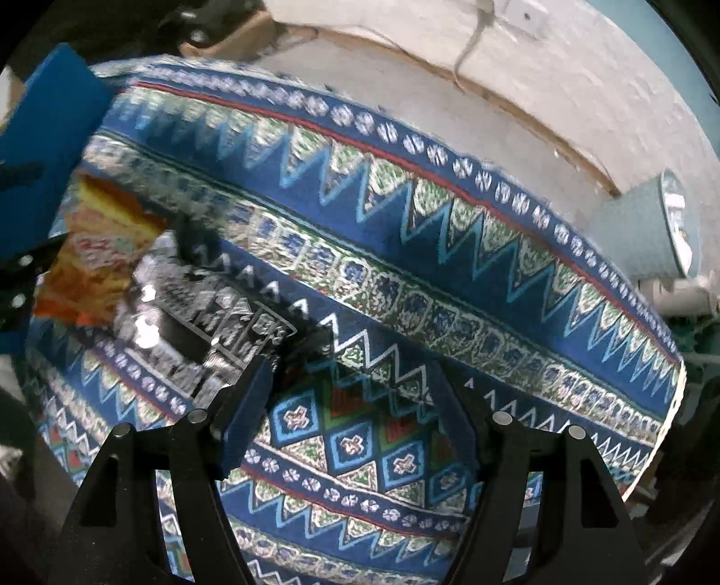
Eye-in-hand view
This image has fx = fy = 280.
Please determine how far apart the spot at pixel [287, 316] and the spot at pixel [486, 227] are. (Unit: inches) 4.6in.
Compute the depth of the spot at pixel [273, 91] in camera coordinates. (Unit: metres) 0.134m.
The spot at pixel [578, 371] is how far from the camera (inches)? 5.5in.
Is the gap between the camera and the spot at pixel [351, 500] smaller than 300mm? Yep.
